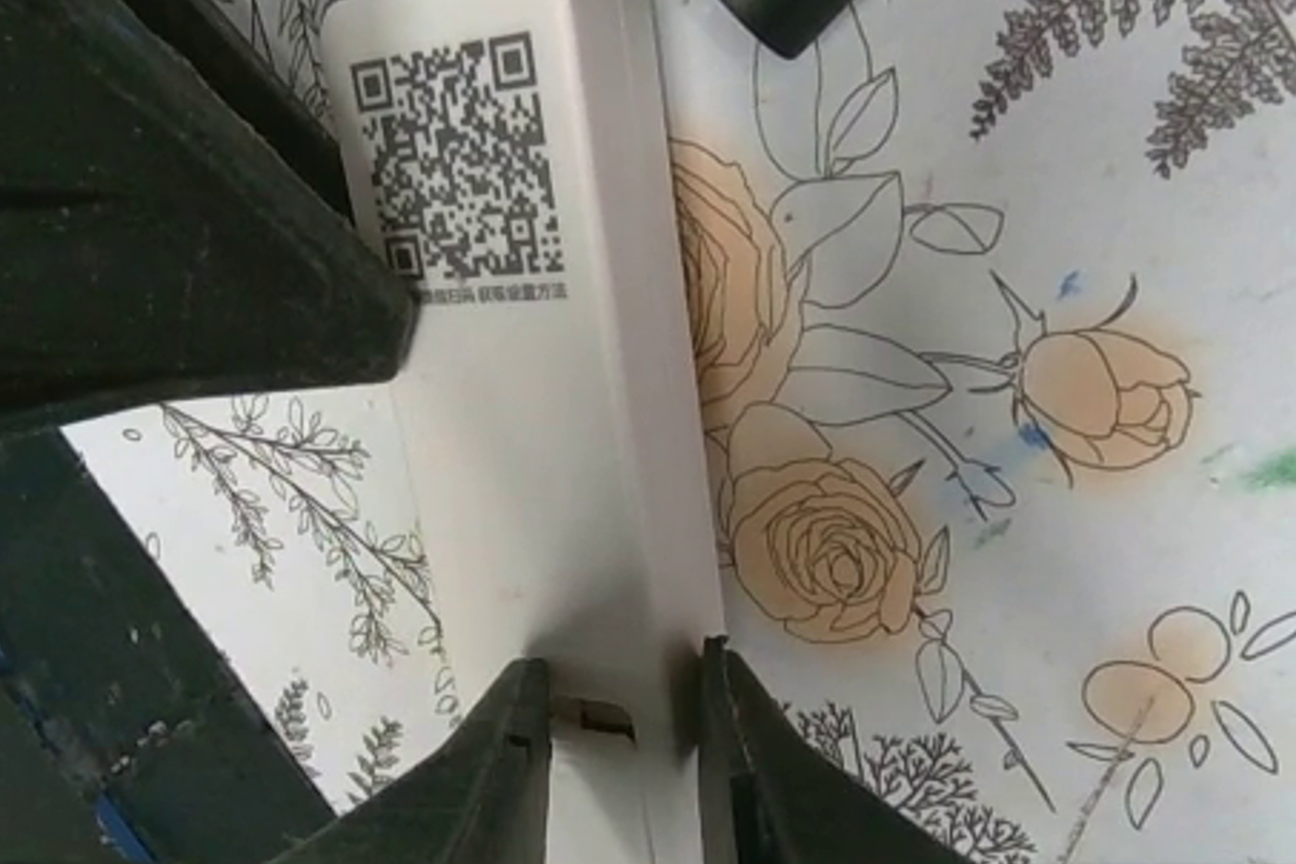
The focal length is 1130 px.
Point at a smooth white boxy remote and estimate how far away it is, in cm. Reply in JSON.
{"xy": [496, 90], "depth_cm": 12.0}
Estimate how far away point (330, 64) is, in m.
0.13
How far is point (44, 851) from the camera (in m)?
0.26
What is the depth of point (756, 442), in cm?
14.6
